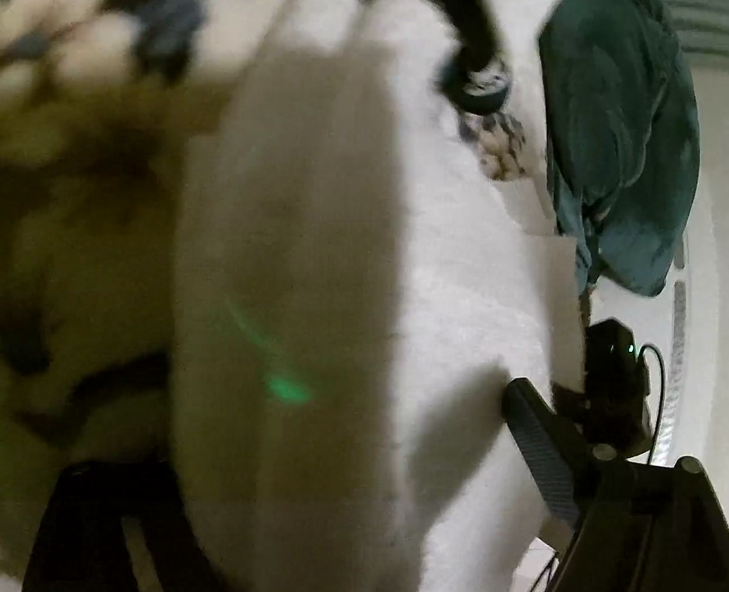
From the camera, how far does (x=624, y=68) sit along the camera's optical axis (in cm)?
33.8

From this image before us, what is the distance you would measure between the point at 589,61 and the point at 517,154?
0.323 meters

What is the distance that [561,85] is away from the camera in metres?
0.364

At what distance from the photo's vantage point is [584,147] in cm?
39.4

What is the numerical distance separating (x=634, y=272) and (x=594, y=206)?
33.7cm

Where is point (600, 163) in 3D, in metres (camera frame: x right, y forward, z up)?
(0.363, 0.410, 0.204)

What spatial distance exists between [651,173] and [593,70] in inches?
13.23

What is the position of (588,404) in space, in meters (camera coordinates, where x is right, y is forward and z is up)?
(0.198, 0.249, -0.100)

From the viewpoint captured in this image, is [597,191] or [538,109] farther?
[597,191]

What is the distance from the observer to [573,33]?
0.326 m

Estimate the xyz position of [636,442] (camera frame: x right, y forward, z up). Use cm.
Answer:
(22.2, 19.8, -12.5)

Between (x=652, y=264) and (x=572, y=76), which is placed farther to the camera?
(x=652, y=264)

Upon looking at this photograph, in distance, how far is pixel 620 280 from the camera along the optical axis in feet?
2.518

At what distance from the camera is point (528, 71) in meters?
0.283

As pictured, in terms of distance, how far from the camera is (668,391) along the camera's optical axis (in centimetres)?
64.2

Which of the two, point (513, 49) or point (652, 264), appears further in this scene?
point (652, 264)

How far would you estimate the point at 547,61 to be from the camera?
0.364 meters

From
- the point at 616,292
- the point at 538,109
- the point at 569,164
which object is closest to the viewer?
the point at 538,109

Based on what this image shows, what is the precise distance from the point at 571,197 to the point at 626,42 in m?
0.310

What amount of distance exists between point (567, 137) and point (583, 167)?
55 mm

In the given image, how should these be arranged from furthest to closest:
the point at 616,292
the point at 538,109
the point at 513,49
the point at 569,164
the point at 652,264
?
the point at 616,292 > the point at 652,264 > the point at 569,164 > the point at 538,109 > the point at 513,49

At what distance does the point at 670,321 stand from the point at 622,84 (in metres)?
0.695

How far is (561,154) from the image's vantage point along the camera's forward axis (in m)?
0.415
